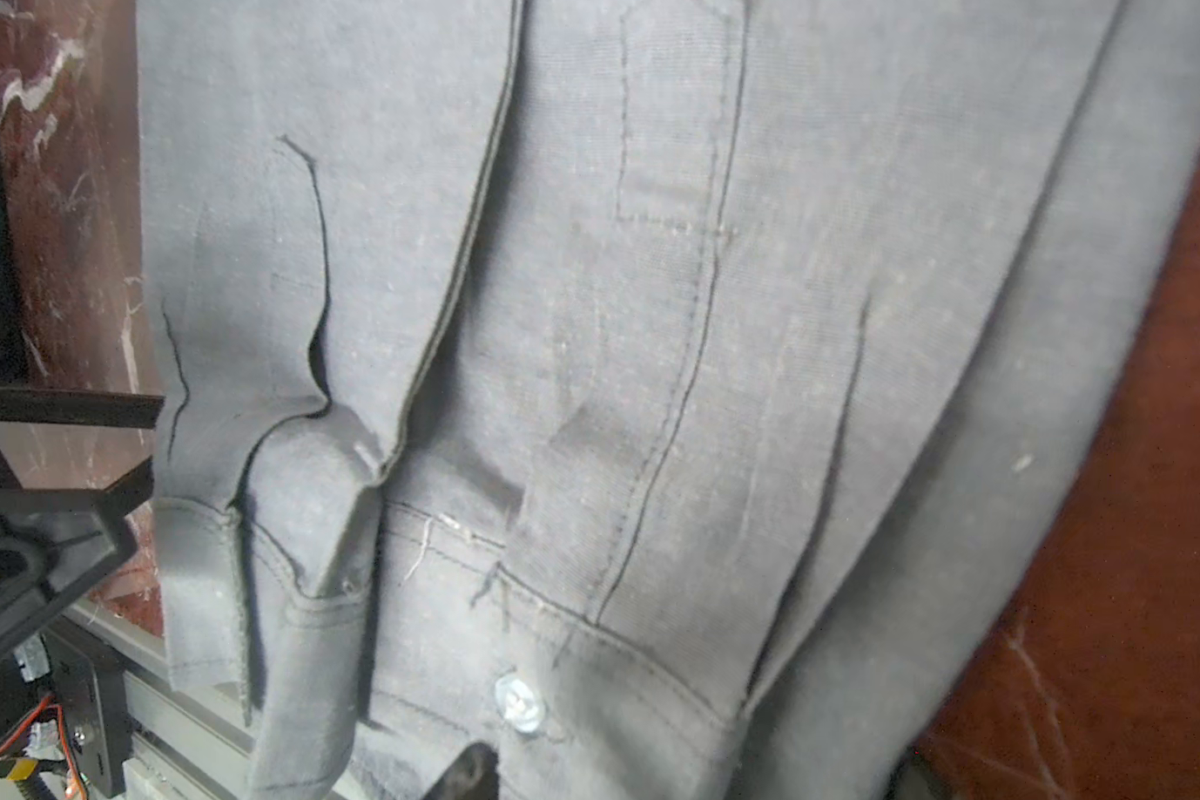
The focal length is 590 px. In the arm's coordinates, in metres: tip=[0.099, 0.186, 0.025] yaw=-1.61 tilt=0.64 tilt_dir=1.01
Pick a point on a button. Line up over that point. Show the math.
Button: at (520, 705)
Where the gripper would land: (677, 768)
Gap right in the picture ≈ -0.038 m
Gap up in the picture ≈ -0.003 m
Picture right, in the arm's axes = (cos(yaw), sin(yaw)) = (cos(-1.61), sin(-1.61)) = (-0.039, -0.999)
Picture up, in the arm's axes = (-sin(yaw), cos(yaw)) = (0.999, -0.039)
Move = gap right * picture right + gap up * picture up = -0.038 * (-0.039, -0.999) + (-0.003) * (0.999, -0.039) = (-0.002, 0.038) m
Target = tip + move = (0.099, 0.186) + (-0.002, 0.038) = (0.097, 0.224) m
Distance to move = sqrt((-0.002)^2 + 0.038^2) = 0.038 m
Lined up already (within 0.02 m)? 0.038 >= 0.02, so no
